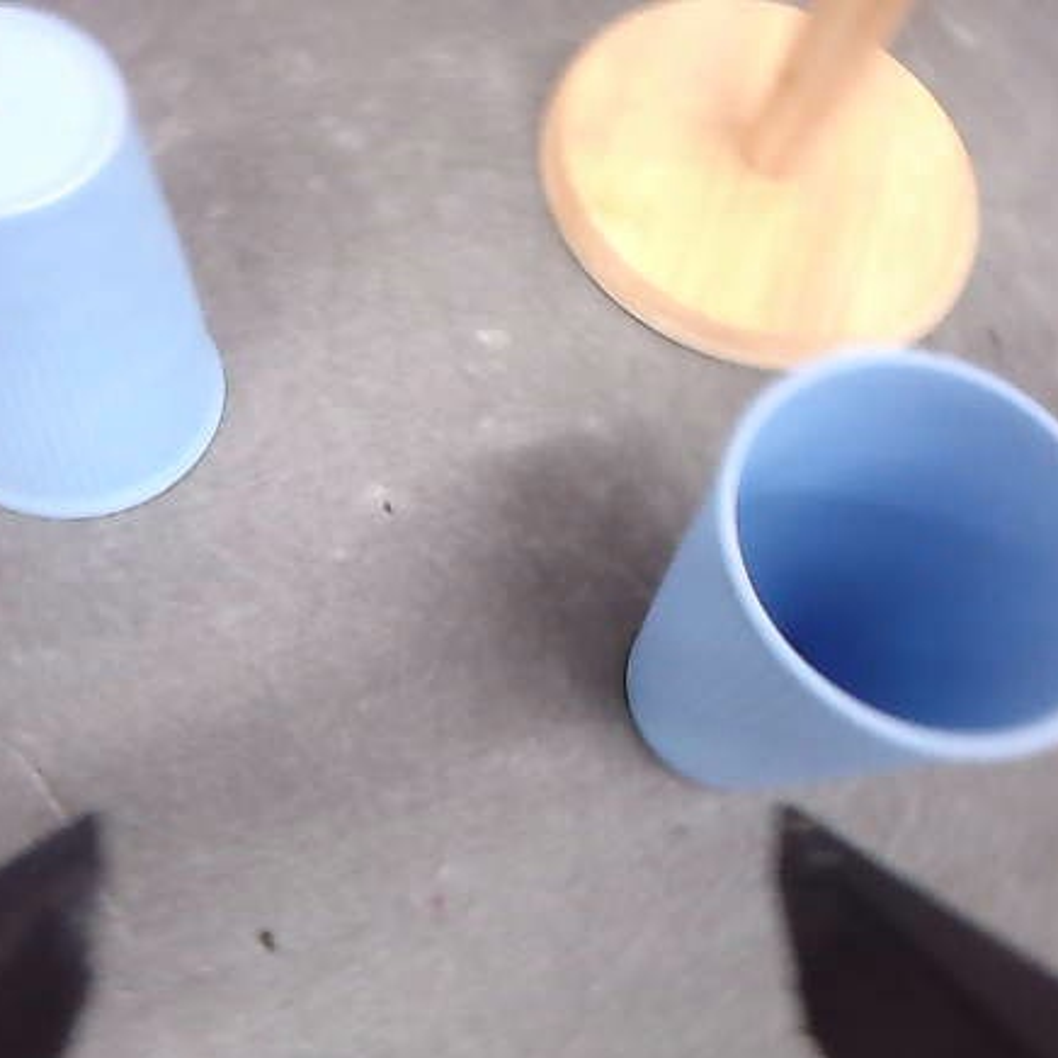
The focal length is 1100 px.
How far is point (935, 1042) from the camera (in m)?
0.092
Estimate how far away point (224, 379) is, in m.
0.330
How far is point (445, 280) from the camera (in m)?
0.356
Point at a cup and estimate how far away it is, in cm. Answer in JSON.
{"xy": [899, 588], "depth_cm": 27.9}
